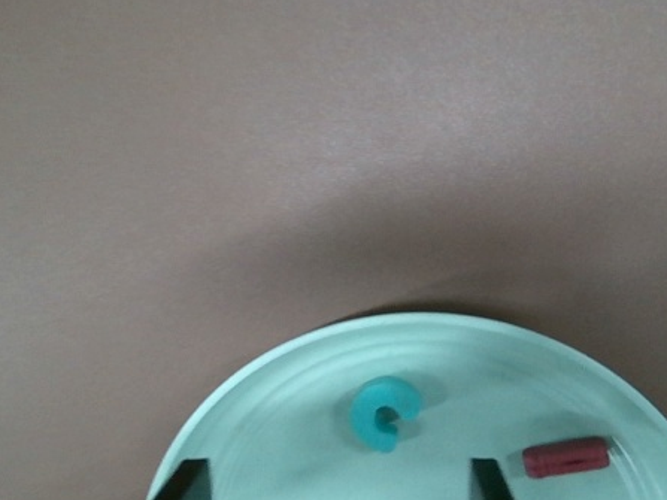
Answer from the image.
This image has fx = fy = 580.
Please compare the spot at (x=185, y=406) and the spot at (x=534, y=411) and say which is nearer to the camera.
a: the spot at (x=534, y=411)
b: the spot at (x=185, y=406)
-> a
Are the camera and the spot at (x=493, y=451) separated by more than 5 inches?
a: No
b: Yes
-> b
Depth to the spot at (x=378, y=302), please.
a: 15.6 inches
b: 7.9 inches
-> b
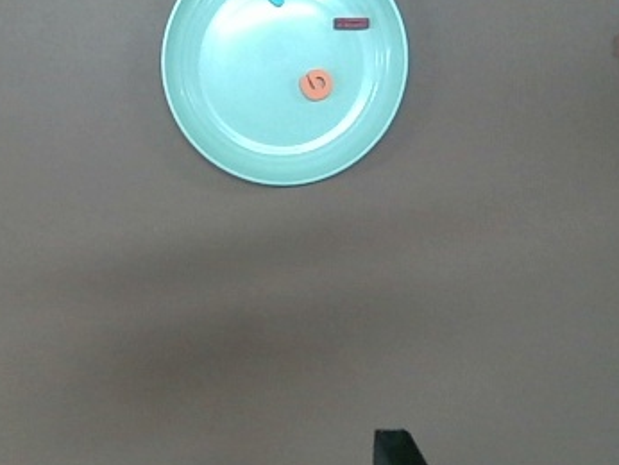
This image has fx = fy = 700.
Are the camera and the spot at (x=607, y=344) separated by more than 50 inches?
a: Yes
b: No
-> b
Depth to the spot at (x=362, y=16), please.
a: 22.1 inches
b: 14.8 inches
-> a
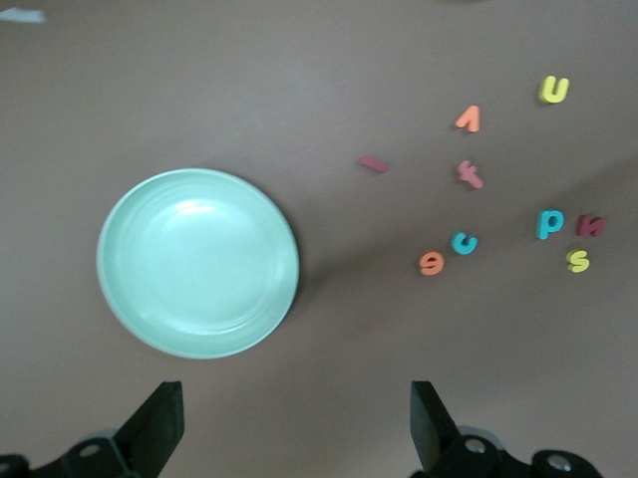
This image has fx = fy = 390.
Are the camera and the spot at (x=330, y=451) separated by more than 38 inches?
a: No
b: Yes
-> a
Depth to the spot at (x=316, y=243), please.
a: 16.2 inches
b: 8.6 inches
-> a
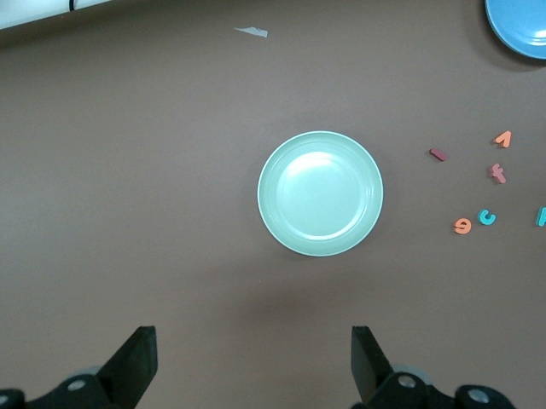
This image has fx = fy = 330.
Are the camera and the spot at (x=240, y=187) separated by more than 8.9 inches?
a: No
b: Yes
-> b
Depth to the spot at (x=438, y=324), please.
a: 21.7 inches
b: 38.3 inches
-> a
